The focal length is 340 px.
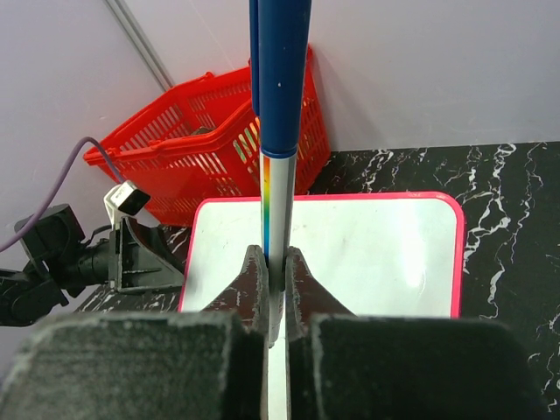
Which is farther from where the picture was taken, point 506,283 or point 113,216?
point 113,216

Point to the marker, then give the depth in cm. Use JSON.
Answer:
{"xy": [280, 88], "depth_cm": 7.9}

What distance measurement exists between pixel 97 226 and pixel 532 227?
845 mm

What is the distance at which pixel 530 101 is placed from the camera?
50.7 cm

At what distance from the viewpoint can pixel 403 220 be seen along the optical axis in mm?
293

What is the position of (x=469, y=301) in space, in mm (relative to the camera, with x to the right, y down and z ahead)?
(217, 102, 396)

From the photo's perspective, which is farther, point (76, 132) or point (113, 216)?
point (76, 132)

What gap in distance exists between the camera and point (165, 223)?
2.770 feet

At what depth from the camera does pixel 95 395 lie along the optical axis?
0.03m

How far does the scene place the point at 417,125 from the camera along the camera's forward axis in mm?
632

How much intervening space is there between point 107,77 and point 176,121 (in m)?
0.18

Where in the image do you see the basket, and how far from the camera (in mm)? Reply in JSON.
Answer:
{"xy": [219, 131], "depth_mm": 466}

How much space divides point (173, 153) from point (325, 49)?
13.17 inches

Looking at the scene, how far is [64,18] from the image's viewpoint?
72.3 cm

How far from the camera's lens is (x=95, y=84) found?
779 millimetres

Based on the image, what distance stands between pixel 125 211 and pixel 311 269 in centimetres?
29.9

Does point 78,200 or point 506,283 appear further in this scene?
point 78,200

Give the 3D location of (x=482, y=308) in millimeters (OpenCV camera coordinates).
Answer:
(225, 107, 384)

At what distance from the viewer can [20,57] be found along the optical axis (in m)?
0.67
